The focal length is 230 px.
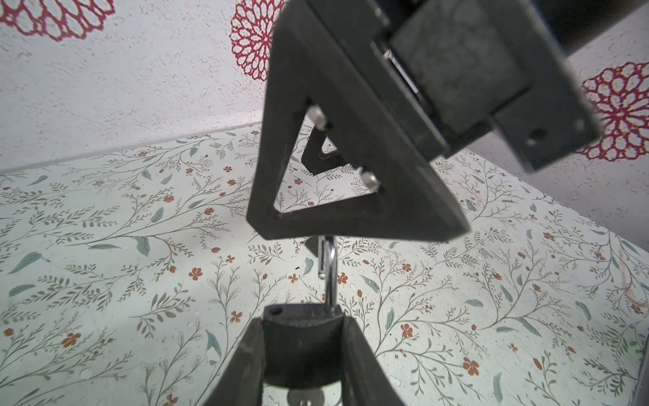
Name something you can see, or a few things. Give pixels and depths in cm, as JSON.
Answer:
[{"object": "dark padlock", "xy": [302, 354], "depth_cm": 8.3}]

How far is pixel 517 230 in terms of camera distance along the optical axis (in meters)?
0.423

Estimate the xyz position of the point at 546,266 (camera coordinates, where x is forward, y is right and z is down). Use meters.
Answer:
(0.374, 0.399, 0.100)

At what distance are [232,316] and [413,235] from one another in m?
0.264

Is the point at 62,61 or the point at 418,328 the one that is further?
the point at 62,61

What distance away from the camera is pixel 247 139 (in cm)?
53.4

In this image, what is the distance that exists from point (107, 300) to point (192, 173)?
23.0 cm

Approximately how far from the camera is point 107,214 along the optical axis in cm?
34.9

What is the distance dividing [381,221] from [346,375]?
0.171 ft

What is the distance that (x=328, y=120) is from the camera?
2.50 inches

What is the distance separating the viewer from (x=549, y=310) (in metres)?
0.321

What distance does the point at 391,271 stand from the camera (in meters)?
0.335

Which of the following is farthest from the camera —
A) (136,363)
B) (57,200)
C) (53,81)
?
(53,81)

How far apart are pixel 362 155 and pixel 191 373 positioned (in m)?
0.276

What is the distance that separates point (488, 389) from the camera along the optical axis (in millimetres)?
248

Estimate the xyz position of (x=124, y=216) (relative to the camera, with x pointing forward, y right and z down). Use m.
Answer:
(0.351, -0.279, 0.021)

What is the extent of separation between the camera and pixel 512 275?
0.353m

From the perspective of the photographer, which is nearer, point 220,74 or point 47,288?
point 47,288
